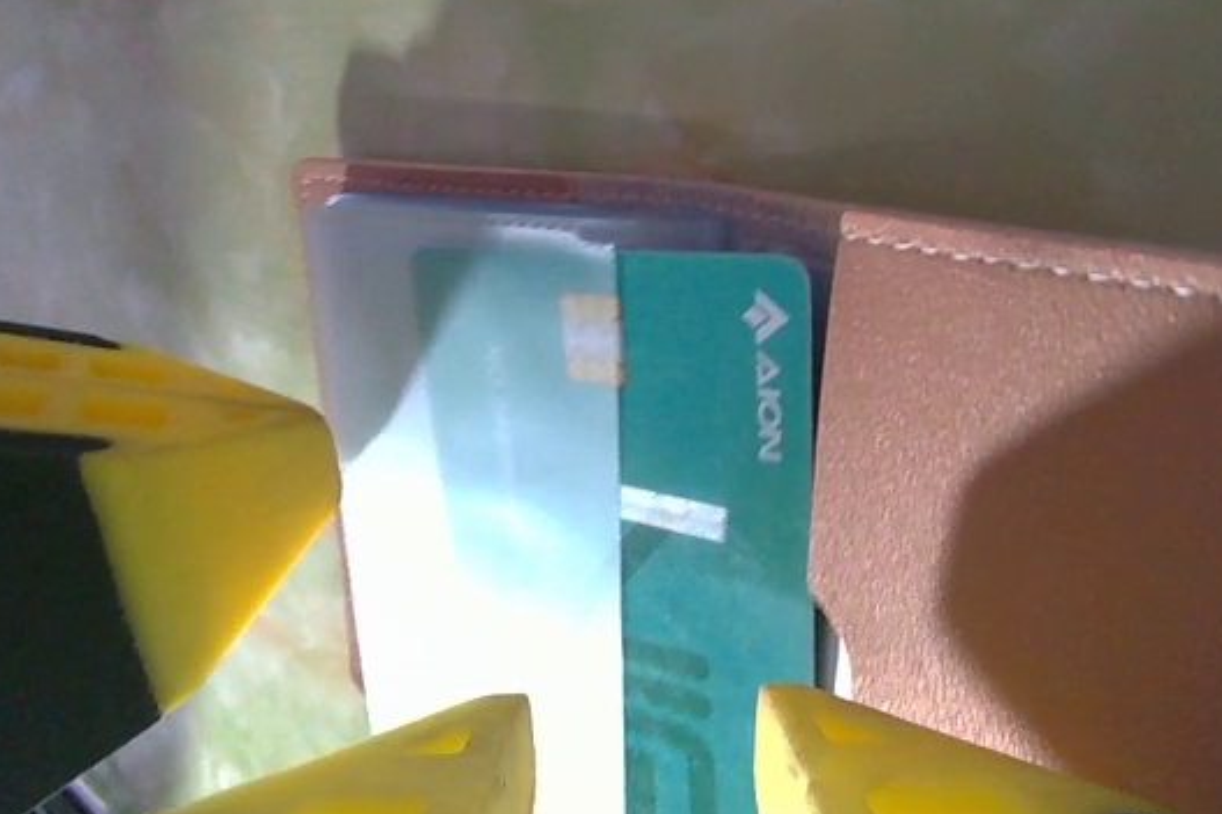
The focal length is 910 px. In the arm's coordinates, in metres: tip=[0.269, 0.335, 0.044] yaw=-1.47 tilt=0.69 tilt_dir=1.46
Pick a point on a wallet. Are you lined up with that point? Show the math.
Wallet: pixel (1088, 495)
Going straight down, the gripper lands at: (736, 654)
Error right in the picture ≈ 0.034 m
Error up in the picture ≈ 0.027 m
Picture right, in the arm's axes = (cos(yaw), sin(yaw)) = (cos(-1.47), sin(-1.47)) = (0.101, -0.995)
Picture up, in the arm's axes = (-sin(yaw), cos(yaw)) = (0.995, 0.101)
Move = error right × picture right + error up × picture up = 0.034 × (0.101, -0.995) + 0.027 × (0.995, 0.101) = (0.030, -0.031) m
Target = tip + move = (0.269, 0.335) + (0.030, -0.031) = (0.299, 0.304) m
Length of the move = √(0.030² + (-0.031)²) = 0.043 m
Lined up (within 0.02 m)? 0.043 ≥ 0.02, so no
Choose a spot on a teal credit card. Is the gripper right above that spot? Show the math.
Teal credit card: pixel (717, 325)
Going straight down, the gripper lands at: (736, 654)
Error right in the picture ≈ -0.002 m
Error up in the picture ≈ 0.039 m
Picture right, in the arm's axes = (cos(yaw), sin(yaw)) = (cos(-1.47), sin(-1.47)) = (0.101, -0.995)
Picture up, in the arm's axes = (-sin(yaw), cos(yaw)) = (0.995, 0.101)
Move = error right × picture right + error up × picture up = -0.002 × (0.101, -0.995) + 0.039 × (0.995, 0.101) = (0.039, 0.006) m
Target = tip + move = (0.269, 0.335) + (0.039, 0.006) = (0.308, 0.341) m
Length of the move = √(0.039² + 0.006²) = 0.039 m
Lined up (within 0.02 m)? 0.039 ≥ 0.02, so no
